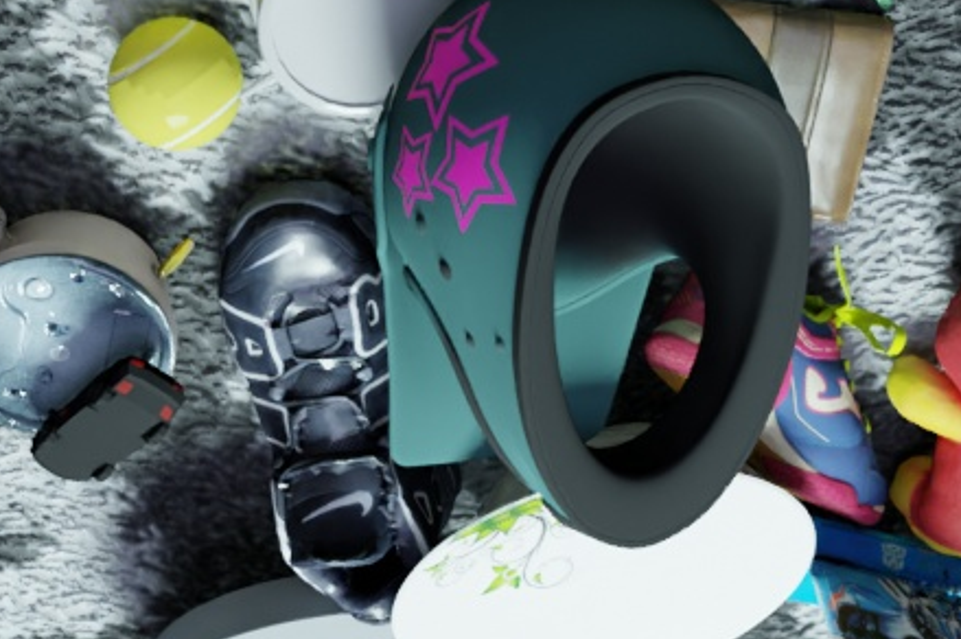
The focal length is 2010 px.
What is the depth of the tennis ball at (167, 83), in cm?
98.0
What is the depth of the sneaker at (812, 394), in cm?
108.7
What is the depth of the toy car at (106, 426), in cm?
102.7
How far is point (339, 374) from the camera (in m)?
0.99
